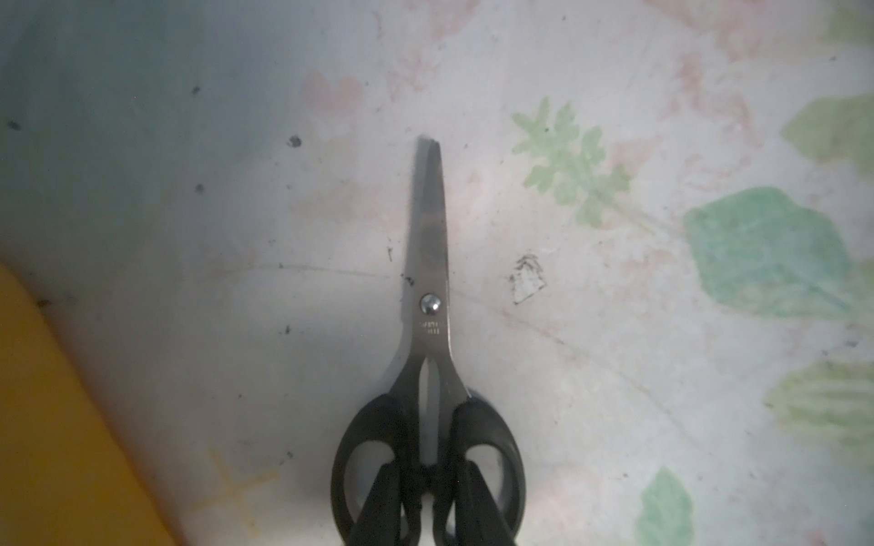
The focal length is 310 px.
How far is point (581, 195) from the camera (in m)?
0.083
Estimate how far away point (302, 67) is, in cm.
8.0
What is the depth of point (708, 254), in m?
0.084
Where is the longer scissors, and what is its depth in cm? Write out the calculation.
Pixel: (471, 425)
Edges: (428, 144), (428, 492)
Size in the image = 492 - 144 = 348 px
Real size ≈ 9.4 cm
Distance from the camera = focal length · real size / size in the image = 310 · 9.4 / 348 = 8.4 cm
